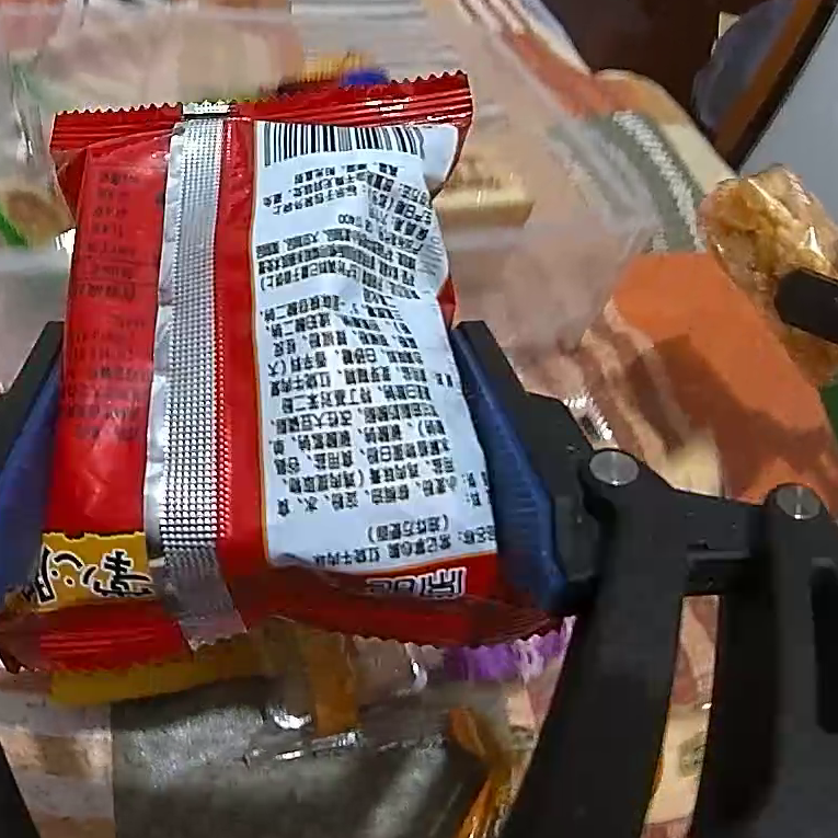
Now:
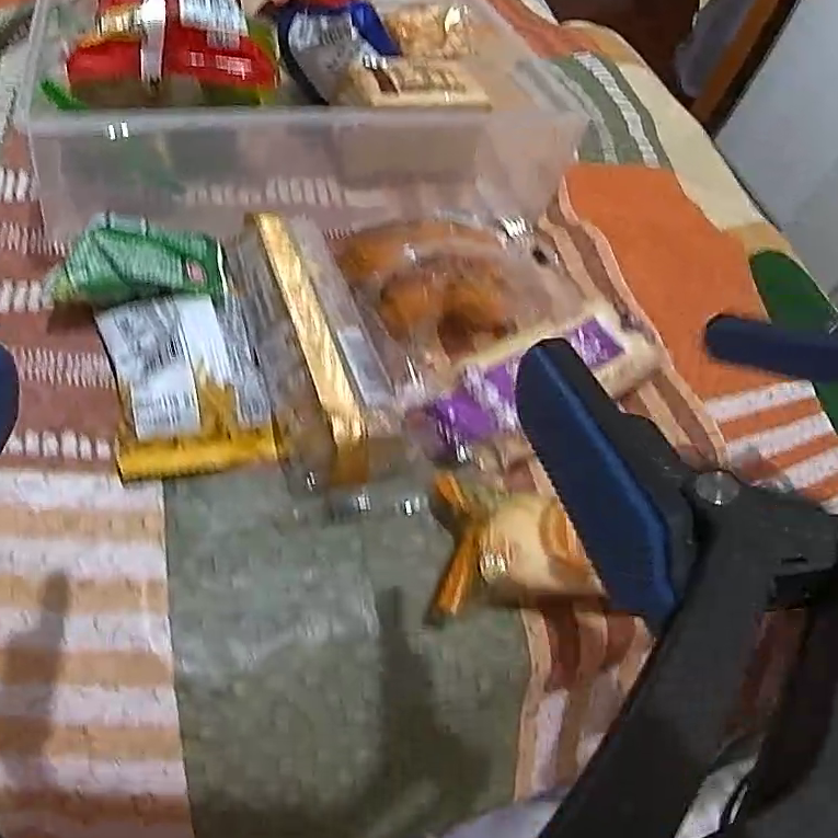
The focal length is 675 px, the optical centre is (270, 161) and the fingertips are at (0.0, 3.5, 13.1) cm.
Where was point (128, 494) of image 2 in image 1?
[67, 720]
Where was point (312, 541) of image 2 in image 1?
[290, 781]
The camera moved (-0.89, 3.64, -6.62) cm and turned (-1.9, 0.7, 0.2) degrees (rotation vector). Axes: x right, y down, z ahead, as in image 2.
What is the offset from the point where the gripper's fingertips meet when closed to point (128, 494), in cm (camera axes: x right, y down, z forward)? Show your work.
Match in image 1: (67, 720)
Lens distortion: too large to triangulate
Estimated depth ≈ 19.9 cm
Right of the camera ≈ -4.7 cm
Down from the camera ≈ 11.0 cm
From the fingertips = (right, down, depth) − fingertips = (-4.7, 11.0, 19.9) − (0.0, 3.5, 13.1) = (-4.7, 7.5, 6.8) cm
Between the fingers? no
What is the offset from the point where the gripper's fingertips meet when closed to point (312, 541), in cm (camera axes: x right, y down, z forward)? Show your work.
Match in image 1: (290, 781)
Lens distortion: too large to triangulate
Estimated depth ≈ 19.3 cm
Right of the camera ≈ 1.4 cm
Down from the camera ≈ 12.3 cm
From the fingertips = (right, down, depth) − fingertips = (1.4, 12.3, 19.3) − (0.0, 3.5, 13.1) = (1.4, 8.8, 6.2) cm
Between the fingers? no
